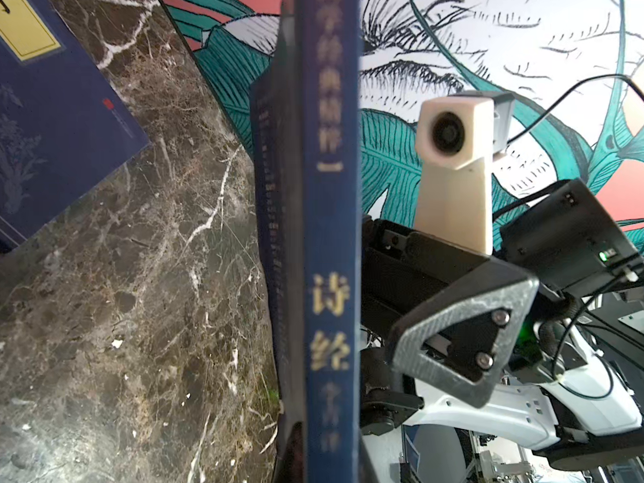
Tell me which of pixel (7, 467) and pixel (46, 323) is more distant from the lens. pixel (46, 323)
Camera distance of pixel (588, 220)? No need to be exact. about 192 millimetres
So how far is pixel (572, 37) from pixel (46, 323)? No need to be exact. about 634 millimetres
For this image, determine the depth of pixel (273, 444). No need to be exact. about 376 millimetres
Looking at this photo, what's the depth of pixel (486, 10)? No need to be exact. about 436 millimetres
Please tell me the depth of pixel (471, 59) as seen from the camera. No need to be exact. about 469 millimetres
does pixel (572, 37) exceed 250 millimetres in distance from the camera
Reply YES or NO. YES
